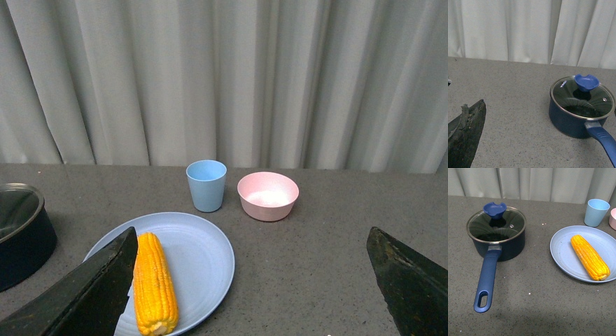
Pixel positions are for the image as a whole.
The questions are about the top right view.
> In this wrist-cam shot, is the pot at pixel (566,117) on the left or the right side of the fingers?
right
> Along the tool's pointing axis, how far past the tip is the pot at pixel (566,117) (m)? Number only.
0.194
